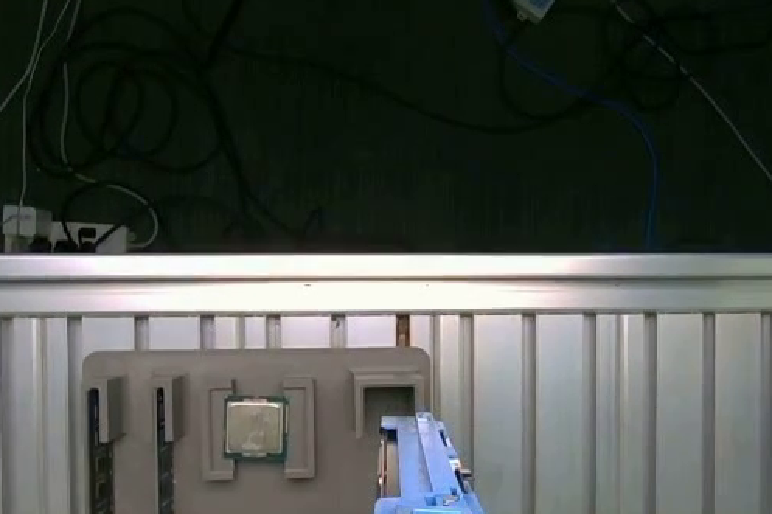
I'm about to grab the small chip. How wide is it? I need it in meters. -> 0.034
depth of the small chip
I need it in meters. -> 0.355
